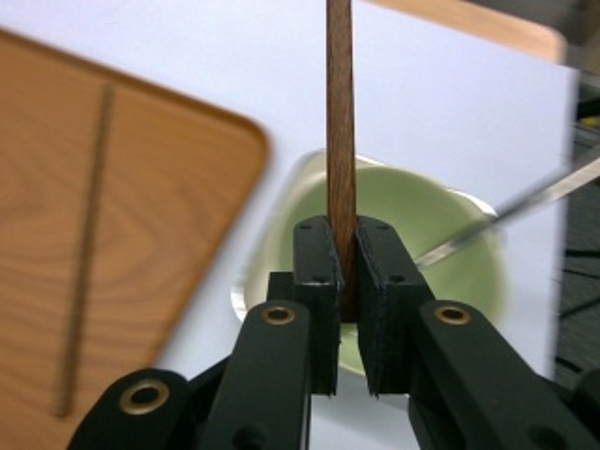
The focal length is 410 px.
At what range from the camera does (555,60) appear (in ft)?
1.430

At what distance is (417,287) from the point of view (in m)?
0.075

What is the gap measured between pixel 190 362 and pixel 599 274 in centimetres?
111.1

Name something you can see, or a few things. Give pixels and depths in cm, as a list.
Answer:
- held chopstick (340, 141): 9.7 cm

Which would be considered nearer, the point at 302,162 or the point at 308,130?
the point at 302,162

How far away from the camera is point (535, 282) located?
0.282m

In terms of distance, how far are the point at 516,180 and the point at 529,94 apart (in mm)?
109

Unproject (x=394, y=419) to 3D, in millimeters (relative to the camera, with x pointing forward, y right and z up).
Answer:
(231, 54, -111)

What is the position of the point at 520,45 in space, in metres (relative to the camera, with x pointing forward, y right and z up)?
(0.442, 0.242, 0.197)

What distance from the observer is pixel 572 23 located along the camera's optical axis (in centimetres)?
149.8

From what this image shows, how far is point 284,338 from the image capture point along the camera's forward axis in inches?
2.54

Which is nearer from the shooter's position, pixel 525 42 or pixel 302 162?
pixel 302 162

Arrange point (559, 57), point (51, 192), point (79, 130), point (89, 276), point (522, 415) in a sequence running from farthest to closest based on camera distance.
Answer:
1. point (559, 57)
2. point (79, 130)
3. point (51, 192)
4. point (89, 276)
5. point (522, 415)

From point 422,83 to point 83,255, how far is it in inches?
12.32

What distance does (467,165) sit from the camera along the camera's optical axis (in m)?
0.327

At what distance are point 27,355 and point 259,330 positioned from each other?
0.228 metres

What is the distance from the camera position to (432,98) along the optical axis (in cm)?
36.2

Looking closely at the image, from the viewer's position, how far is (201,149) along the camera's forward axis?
0.312m
